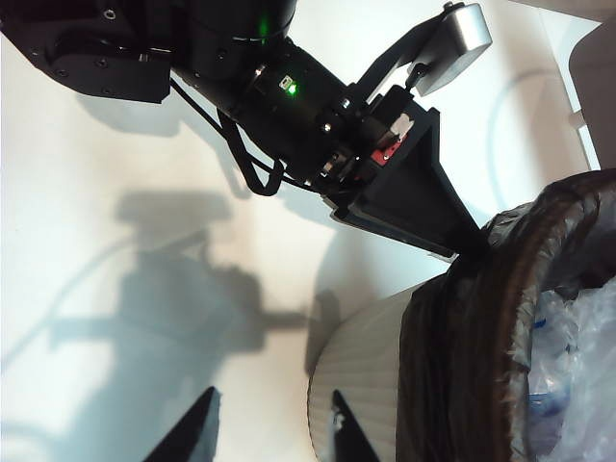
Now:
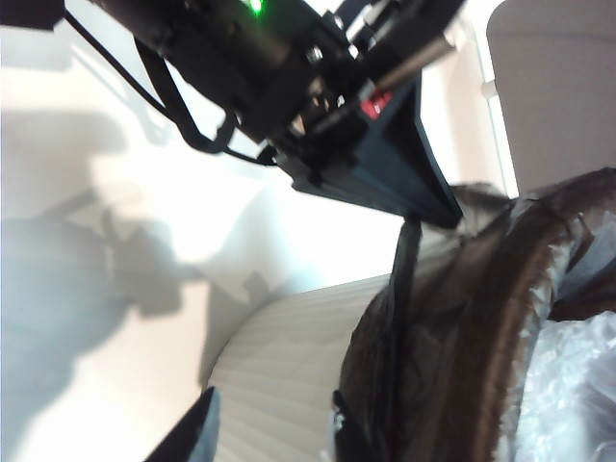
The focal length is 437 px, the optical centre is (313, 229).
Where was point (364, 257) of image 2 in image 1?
hidden
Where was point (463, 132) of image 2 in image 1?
[551, 160]
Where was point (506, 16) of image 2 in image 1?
[588, 51]
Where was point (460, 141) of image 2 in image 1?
[548, 168]
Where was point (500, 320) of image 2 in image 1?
[518, 253]
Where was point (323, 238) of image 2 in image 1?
[413, 256]
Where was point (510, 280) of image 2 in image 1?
[530, 229]
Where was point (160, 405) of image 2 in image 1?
[277, 386]
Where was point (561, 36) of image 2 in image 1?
out of view
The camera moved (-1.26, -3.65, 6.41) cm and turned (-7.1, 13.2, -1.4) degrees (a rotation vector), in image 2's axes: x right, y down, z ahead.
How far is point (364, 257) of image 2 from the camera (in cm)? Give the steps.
In image 1: hidden, so can't triangulate
Depth by eye ≈ 43.5 cm
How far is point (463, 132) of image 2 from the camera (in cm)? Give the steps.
In image 1: (551, 160)
Lens distortion: small
Corrected for the turn = (551, 160) rotated by (7.1, -13.2, 1.4) degrees = (439, 116)
Shift in x = 439 − 463 = -24 px
Pixels from centre = 439 − 313 = 126 px
Depth = (focal length × move right − pixels from centre × move ahead) ÷ shift = (437 × (-1.26) − 126 × 6.41) ÷ (-24) = (-550.62 − 807.66) ÷ (-24) = -1358.28 ÷ (-24) = 56.6 cm
